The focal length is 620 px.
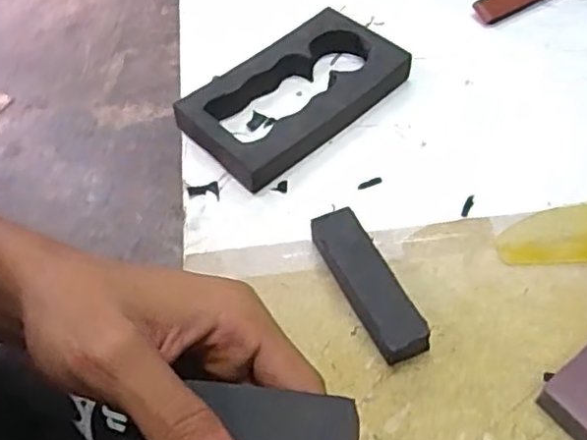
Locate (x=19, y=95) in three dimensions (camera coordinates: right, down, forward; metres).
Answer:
(-0.664, -0.301, 1.457)

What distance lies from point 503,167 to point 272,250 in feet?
0.490

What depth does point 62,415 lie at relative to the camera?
0.424 meters

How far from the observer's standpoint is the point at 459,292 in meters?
0.342

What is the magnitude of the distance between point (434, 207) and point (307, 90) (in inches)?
5.11

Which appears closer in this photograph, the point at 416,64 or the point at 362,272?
the point at 362,272

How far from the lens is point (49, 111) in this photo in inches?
55.68

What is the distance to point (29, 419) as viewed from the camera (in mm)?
417

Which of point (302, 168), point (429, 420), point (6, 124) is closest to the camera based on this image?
point (429, 420)

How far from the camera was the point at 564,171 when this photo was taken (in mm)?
384

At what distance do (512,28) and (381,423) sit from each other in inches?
12.24

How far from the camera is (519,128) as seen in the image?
40.1 cm

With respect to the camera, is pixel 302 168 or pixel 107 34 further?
pixel 107 34

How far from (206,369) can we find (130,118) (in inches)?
48.24

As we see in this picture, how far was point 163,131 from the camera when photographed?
135.1 cm

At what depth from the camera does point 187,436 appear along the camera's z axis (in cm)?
20.0

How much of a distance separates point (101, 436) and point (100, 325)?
0.795ft

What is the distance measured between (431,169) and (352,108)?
6.2cm

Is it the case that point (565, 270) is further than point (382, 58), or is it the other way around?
point (382, 58)

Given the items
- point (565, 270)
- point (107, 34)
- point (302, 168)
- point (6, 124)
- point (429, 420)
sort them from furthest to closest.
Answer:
point (107, 34) → point (6, 124) → point (302, 168) → point (565, 270) → point (429, 420)

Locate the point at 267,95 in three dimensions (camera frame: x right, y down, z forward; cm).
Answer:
(-1.8, -8.9, 43.5)

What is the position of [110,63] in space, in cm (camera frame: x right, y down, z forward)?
(-45.9, -39.4, 151.3)

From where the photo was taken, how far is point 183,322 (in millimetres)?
227
